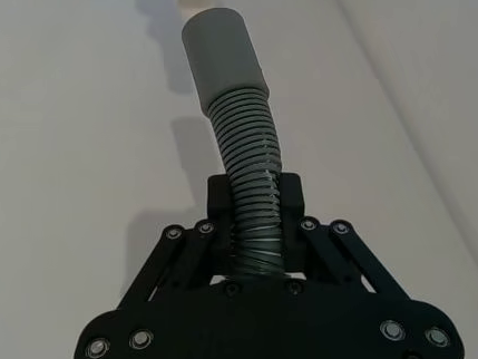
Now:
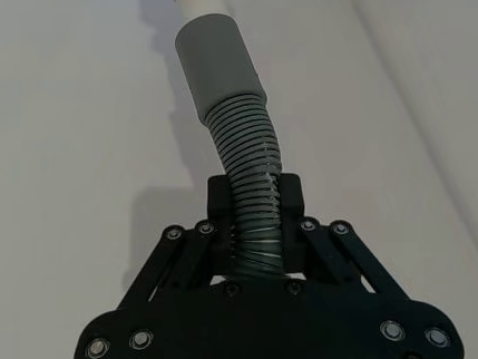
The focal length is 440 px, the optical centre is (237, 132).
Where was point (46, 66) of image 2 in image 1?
[51, 47]
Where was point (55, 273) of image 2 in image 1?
[62, 222]
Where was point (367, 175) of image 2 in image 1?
[345, 149]
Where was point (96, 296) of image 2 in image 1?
[99, 242]
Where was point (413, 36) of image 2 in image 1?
[391, 28]
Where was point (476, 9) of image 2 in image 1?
[445, 0]
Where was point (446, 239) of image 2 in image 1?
[418, 207]
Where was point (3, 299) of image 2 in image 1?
[18, 241]
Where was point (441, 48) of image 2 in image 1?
[416, 38]
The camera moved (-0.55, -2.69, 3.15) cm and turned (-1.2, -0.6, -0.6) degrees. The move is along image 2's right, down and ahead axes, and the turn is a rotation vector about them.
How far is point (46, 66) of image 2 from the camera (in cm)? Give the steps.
Same point in image 1: (51, 47)
Lens distortion: small
With the camera's turn undone = (51, 47) rotated by (1.2, 0.6, 0.6) degrees = (57, 36)
Disparity in y = 36 - 66 = -30 px
Pixels from centre = 36 - 132 = -96 px
Depth = (focal length · move down - pixels from centre · move ahead) / disparity = (440 · (-2.69) - (-96) · 3.15) / (-30) = (-1183.6 - (-302.4)) / (-30) = -881.2 / (-30) = 29.4 cm
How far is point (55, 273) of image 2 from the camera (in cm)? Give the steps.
Same point in image 1: (62, 222)
Lens distortion: small
With the camera's turn undone = (62, 222) rotated by (1.2, 0.6, 0.6) degrees = (67, 210)
Disparity in y = 210 - 273 = -63 px
Pixels from centre = 210 - 132 = 78 px
Depth = (focal length · move down - pixels from centre · move ahead) / disparity = (440 · (-2.69) - 78 · 3.15) / (-63) = (-1183.6 - 245.7) / (-63) = -1429.3 / (-63) = 22.7 cm
